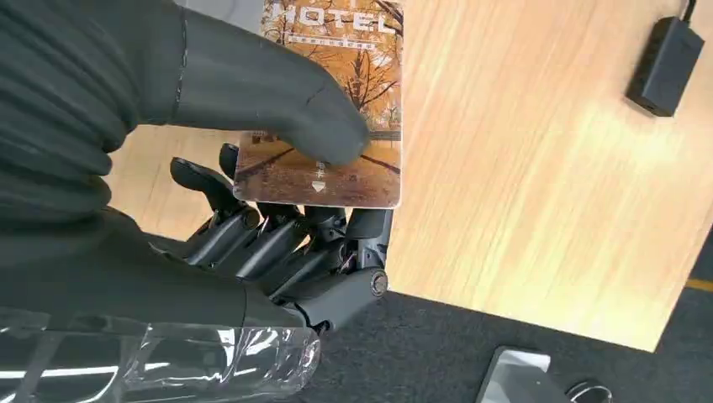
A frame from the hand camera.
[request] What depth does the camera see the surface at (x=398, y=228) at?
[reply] Depth: 24.7 cm.
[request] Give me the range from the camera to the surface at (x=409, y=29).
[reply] It's about 22.1 cm away.
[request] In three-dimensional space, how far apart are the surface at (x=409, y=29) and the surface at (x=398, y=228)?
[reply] Somewhere around 12.6 cm.
